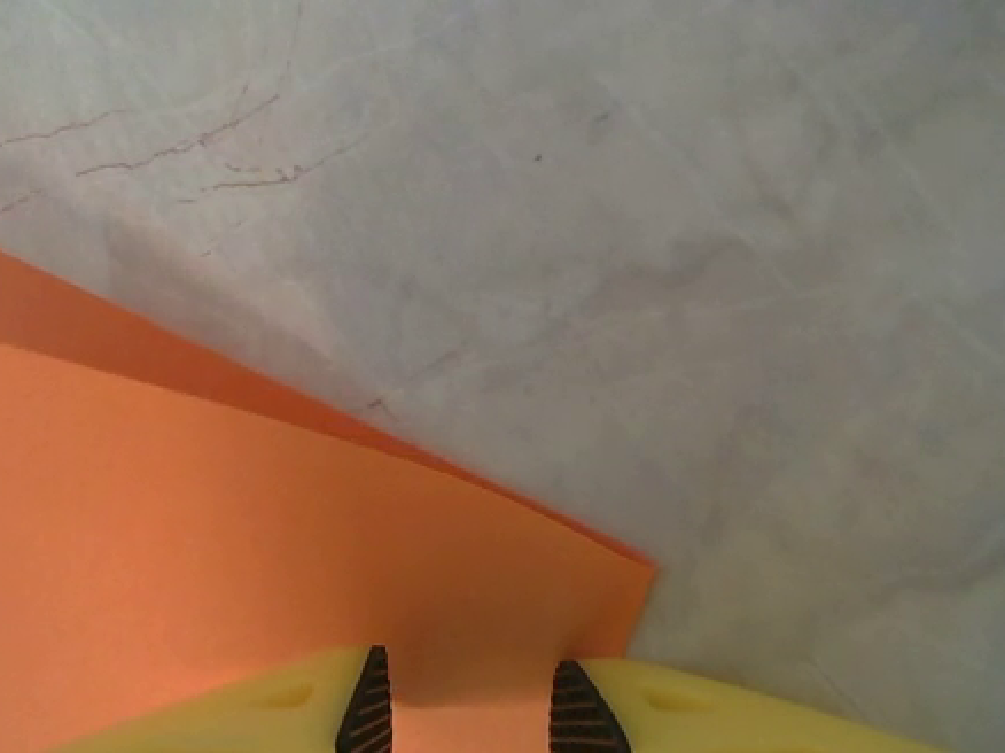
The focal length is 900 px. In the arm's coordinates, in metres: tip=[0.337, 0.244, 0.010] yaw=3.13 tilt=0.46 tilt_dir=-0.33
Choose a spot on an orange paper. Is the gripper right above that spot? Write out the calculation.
Orange paper: at (17, 549)
Spot straight below the gripper: (487, 686)
Gap right in the picture ≈ -0.064 m
Gap up in the picture ≈ 0.003 m
Picture right, in the arm's axes = (cos(yaw), sin(yaw)) = (cos(3.13), sin(3.13)) = (-1.000, 0.012)
Picture up, in the arm's axes = (-sin(yaw), cos(yaw)) = (-0.012, -1.000)
Move = gap right × picture right + gap up × picture up = -0.064 × (-1.000, 0.012) + 0.003 × (-0.012, -1.000) = (0.064, -0.004) m
Target = tip + move = (0.337, 0.244) + (0.064, -0.004) = (0.401, 0.240) m
Distance to move = √(0.064² + (-0.004)²) = 0.064 m
Lined up (within 0.02 m)? 0.064 ≥ 0.02, so no
